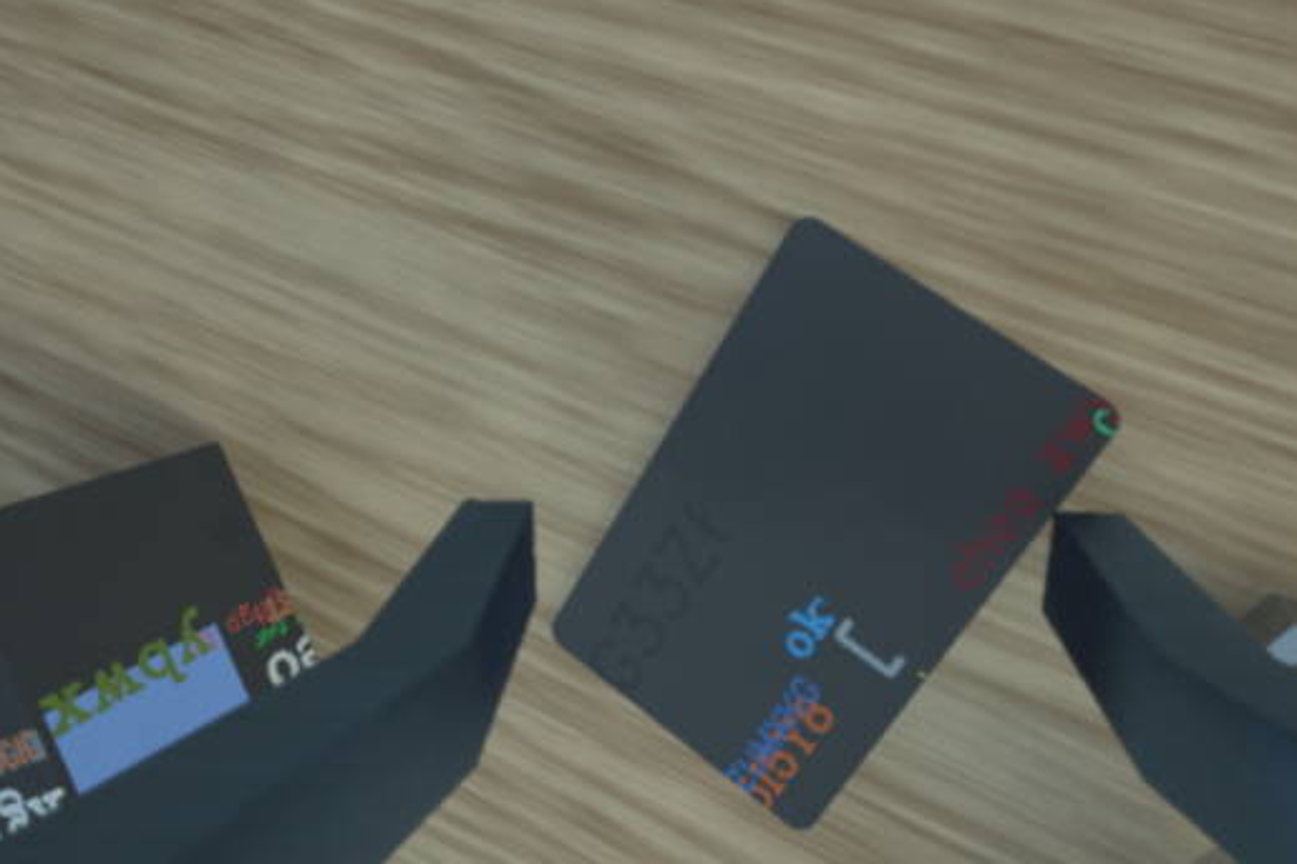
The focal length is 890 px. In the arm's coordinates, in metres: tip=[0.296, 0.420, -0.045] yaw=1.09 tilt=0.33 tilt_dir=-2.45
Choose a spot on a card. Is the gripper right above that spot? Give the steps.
Card: pixel (824, 520)
Going straight down, the gripper lands at: (825, 501)
Gap right in the image ≈ 0.000 m
Gap up in the image ≈ -0.004 m
Image right, in the arm's axes = (cos(yaw), sin(yaw)) = (cos(1.09), sin(1.09)) = (0.462, 0.887)
Image up, in the arm's axes = (-sin(yaw), cos(yaw)) = (-0.887, 0.462)
Move = gap right × image right + gap up × image up = 0.000 × (0.462, 0.887) + (-0.004) × (-0.887, 0.462) = (0.004, -0.002) m
Target = tip + move = (0.296, 0.420) + (0.004, -0.002) = (0.300, 0.418) m
Distance to move = √(0.004² + (-0.002)²) = 0.004 m
Lined up (within 0.02 m)? 0.004 < 0.02, so yes
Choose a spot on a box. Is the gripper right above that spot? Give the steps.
Box: pixel (86, 641)
Going straight down, the gripper lands at: (825, 501)
Gap right in the image ≈ -0.108 m
Gap up in the image ≈ -0.025 m
Image right, in the arm's axes = (cos(yaw), sin(yaw)) = (cos(1.09), sin(1.09)) = (0.462, 0.887)
Image up, in the arm's axes = (-sin(yaw), cos(yaw)) = (-0.887, 0.462)
Move = gap right × image right + gap up × image up = -0.108 × (0.462, 0.887) + (-0.025) × (-0.887, 0.462) = (-0.028, -0.107) m
Target = tip + move = (0.296, 0.420) + (-0.028, -0.107) = (0.268, 0.313) m
Distance to move = √((-0.028)² + (-0.107)²) = 0.111 m
Lined up (within 0.02 m)? 0.111 ≥ 0.02, so no
